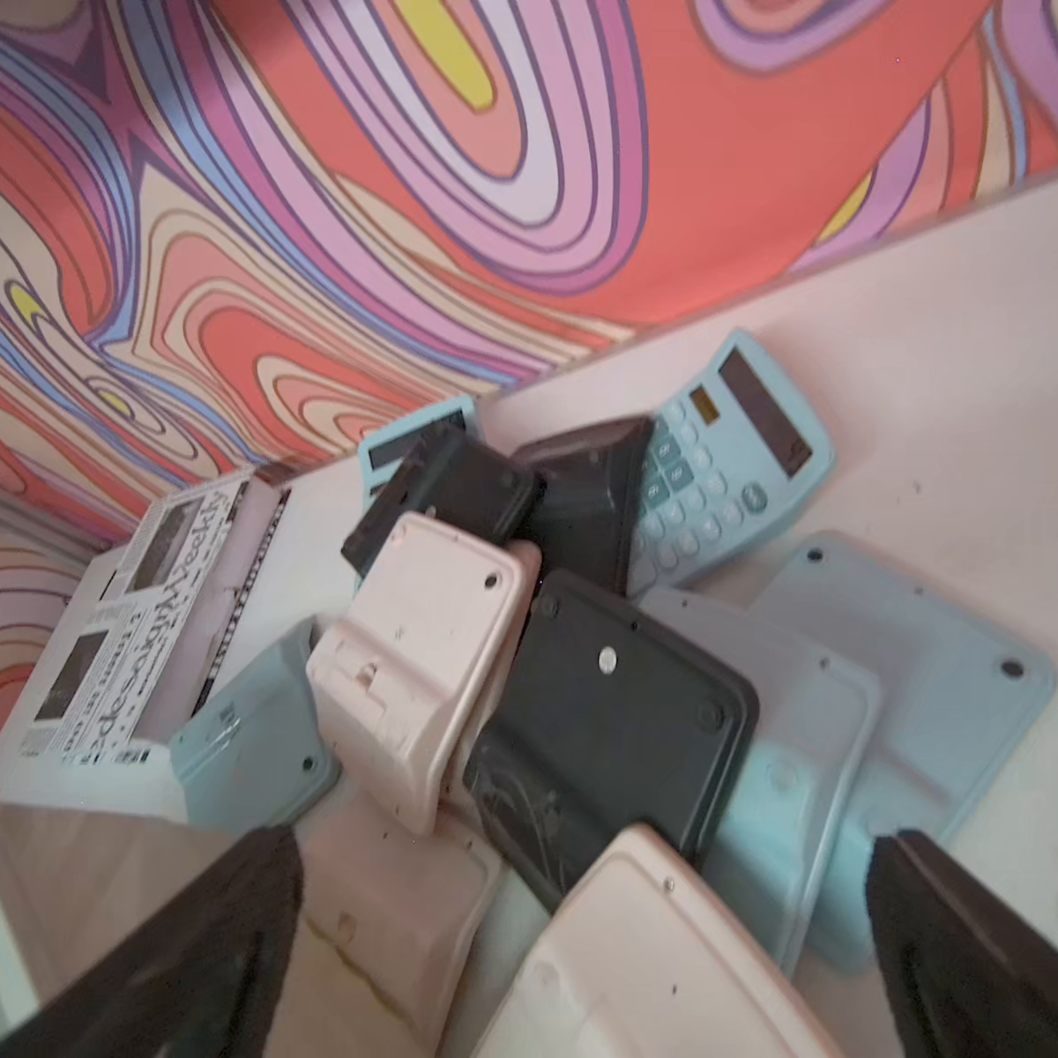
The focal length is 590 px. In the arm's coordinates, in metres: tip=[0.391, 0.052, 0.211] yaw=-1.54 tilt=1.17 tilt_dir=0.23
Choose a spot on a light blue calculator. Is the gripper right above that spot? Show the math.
Light blue calculator: pixel (743, 450)
Where the gripper would land: (781, 954)
Offset right in the image ≈ 0.019 m (as if seen from straight overhead; perspective puts the point's pixel left of the landing spot)
Offset up in the image ≈ 0.224 m
Image right, in the arm's axes = (cos(yaw), sin(yaw)) = (cos(-1.54), sin(-1.54)) = (0.031, -1.000)
Image up, in the arm's axes = (-sin(yaw), cos(yaw)) = (1.000, 0.031)
Move = offset right * image right + offset up * image up = 0.019 * (0.031, -1.000) + 0.224 * (1.000, 0.031) = (0.225, -0.012) m
New position = tip + move = (0.391, 0.052) + (0.225, -0.012) = (0.616, 0.040) m
Length of the move = sqrt(0.225^2 + (-0.012)^2) = 0.225 m
Lined up (within 0.02 m)? 0.225 >= 0.02, so no
